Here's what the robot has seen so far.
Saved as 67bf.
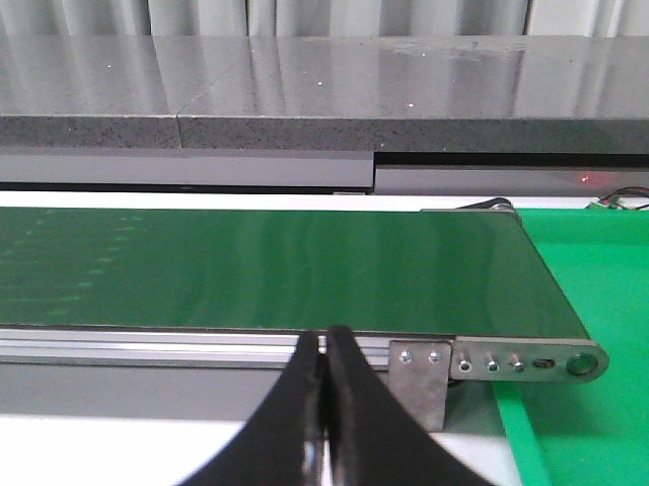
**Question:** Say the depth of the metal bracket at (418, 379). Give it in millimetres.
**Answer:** 283 mm.

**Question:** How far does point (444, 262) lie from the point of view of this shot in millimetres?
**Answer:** 337 mm.

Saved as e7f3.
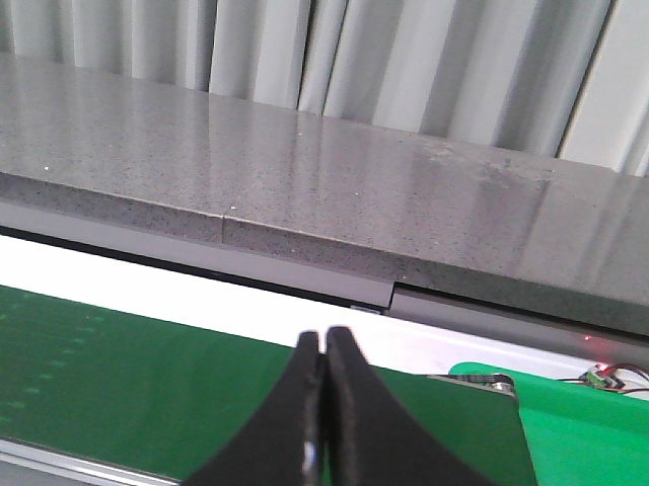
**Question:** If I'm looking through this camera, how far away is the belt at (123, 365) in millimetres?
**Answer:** 403 mm.

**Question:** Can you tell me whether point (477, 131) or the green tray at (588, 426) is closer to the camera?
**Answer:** The green tray at (588, 426).

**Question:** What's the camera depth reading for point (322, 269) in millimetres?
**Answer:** 632 mm.

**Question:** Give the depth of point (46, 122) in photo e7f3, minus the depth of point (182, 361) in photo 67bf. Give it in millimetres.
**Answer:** 510 mm.

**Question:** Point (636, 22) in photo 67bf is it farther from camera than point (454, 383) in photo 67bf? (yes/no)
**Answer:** Yes.

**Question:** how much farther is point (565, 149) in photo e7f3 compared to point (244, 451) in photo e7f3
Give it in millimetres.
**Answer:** 1067 mm.

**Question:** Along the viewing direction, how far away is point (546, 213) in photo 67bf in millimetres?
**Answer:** 484 mm.

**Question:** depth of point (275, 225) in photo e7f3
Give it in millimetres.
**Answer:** 610 mm.

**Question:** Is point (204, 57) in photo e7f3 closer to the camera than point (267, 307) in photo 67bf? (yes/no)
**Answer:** No.

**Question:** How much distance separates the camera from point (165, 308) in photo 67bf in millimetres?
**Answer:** 298 mm.

